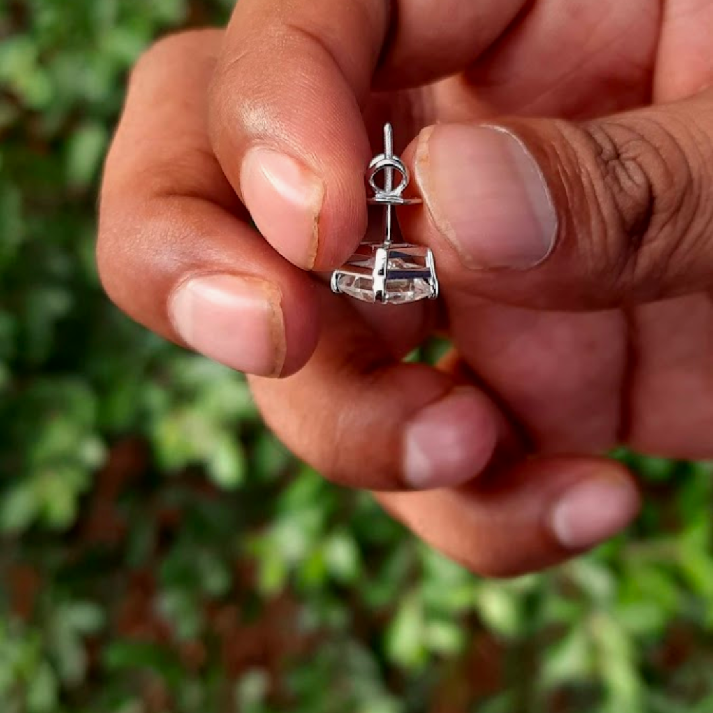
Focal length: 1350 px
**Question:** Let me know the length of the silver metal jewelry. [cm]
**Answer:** 1.5 centimeters

